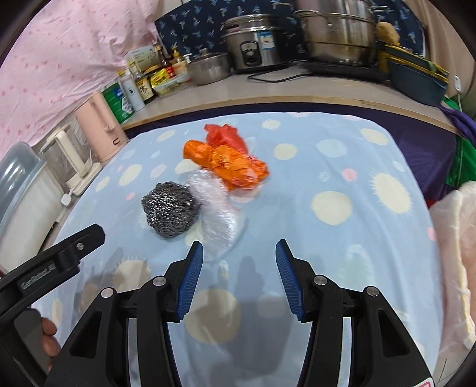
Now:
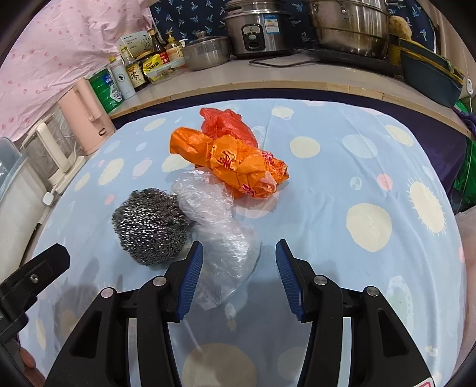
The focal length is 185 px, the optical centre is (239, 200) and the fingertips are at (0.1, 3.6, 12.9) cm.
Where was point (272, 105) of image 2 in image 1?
[263, 118]
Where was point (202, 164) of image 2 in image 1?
[206, 165]
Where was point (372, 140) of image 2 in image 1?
[343, 142]
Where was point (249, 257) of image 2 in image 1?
[238, 225]
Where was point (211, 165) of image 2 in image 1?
[212, 166]
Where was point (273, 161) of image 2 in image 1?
[256, 162]
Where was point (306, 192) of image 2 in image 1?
[283, 184]
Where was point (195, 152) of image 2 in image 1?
[201, 157]
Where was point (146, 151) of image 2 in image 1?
[161, 158]
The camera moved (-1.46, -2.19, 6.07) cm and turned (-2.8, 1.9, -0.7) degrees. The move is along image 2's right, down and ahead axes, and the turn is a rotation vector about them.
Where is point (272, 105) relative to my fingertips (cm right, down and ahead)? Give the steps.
Match in image 1: (263, 118)
Lens distortion: large, but it has little effect on this depth
Corrected for the turn = (263, 118) rotated by (2.8, -1.9, 0.7) degrees = (258, 108)
Disparity in x = 258 - 272 = -14 px
Pixels from centre = 258 - 239 = 19 px
Depth = (focal length * move right - pixels from centre * move ahead) / disparity = (185 * (-1.46) - 19 * 6.07) / (-14) = (-270.1 - 115.33) / (-14) = -385.43 / (-14) = 27.5 cm
Right of the camera: about 5.5 cm
Down from the camera: about -15.7 cm
From the fingertips = (right, down, depth) - fingertips = (5.5, -15.7, 27.5) - (0.1, 3.6, 12.9) = (5.4, -19.3, 14.6) cm
Is that point where the fingertips would close? no
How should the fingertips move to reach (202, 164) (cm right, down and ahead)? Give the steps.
Match in image 1: (206, 165)
Lens distortion: small
Corrected for the turn = (206, 165) rotated by (2.8, -1.9, 0.7) degrees = (200, 155)
Disparity in y = 155 - 164 = -9 px, too small to triangulate
Estimated depth: about 14.7 cm
Right of the camera = (x - centre x) * depth / focal length = (202 - 239) * 14.7 / 185 = -2.9 cm
Down from the camera = (y - centre y) * depth / focal length = (164 - 200) * 14.7 / 185 = -2.9 cm
From the fingertips = (right, down, depth) - fingertips = (-2.9, -2.9, 14.7) - (0.1, 3.6, 12.9) = (-3.0, -6.5, 1.8) cm
Is that point where the fingertips would close? no
